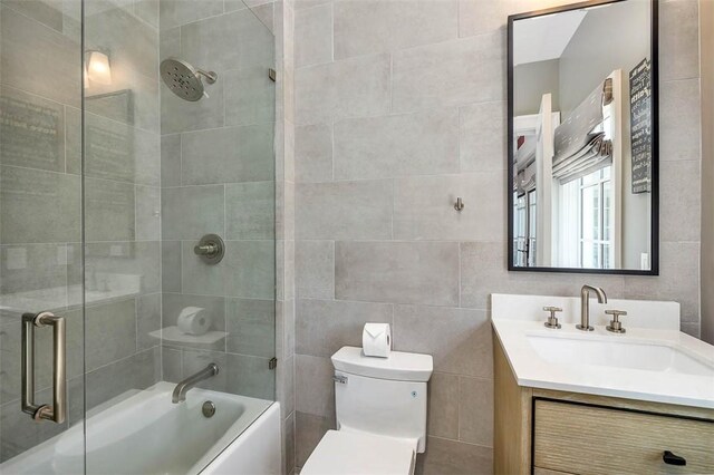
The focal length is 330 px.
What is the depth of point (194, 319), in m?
1.427
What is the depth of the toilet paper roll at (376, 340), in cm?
137.2
